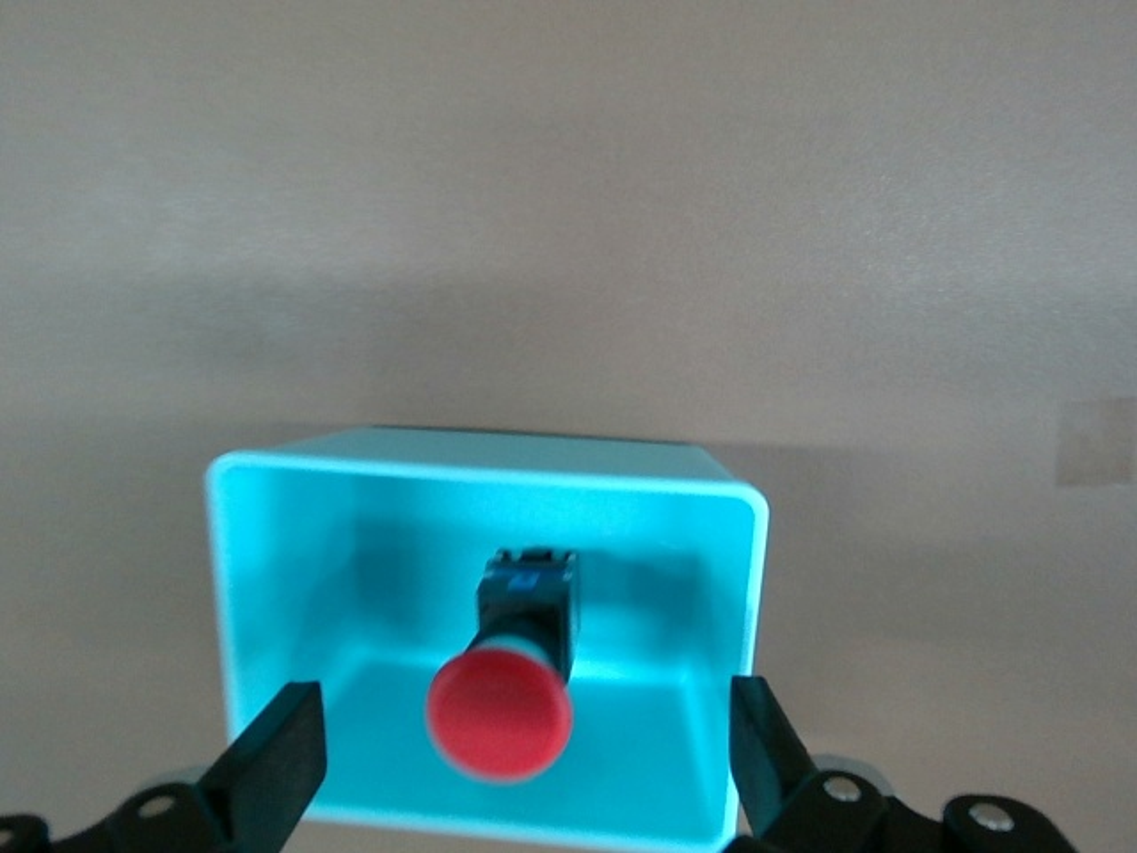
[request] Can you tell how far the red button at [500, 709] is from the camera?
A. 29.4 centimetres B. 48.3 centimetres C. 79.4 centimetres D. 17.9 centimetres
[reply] D. 17.9 centimetres
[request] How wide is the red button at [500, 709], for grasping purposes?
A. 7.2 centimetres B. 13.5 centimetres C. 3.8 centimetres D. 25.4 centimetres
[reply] C. 3.8 centimetres
